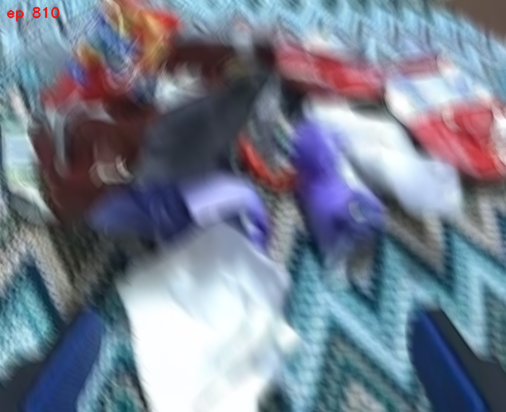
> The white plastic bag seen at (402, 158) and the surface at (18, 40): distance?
About 12.6 in, straight-line.
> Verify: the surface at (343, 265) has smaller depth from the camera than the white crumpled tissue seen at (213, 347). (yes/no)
No.
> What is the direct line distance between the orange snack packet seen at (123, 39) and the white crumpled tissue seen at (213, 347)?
About 6.0 in, straight-line.
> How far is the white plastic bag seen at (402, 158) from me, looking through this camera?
Depth: 9.1 in.
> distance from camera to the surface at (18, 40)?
Maybe 13.2 in.
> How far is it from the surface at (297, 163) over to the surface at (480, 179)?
Best guess: 4.8 in.
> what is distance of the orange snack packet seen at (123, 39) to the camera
8.3 in, roughly.
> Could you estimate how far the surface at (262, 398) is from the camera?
About 5.9 in.
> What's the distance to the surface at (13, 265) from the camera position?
Depth: 7.3 in.
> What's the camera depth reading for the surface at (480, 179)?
The surface at (480, 179) sits about 10.1 in away.
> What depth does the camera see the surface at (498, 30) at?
41.4 in, roughly.
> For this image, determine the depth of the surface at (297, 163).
Roughly 8.7 in.
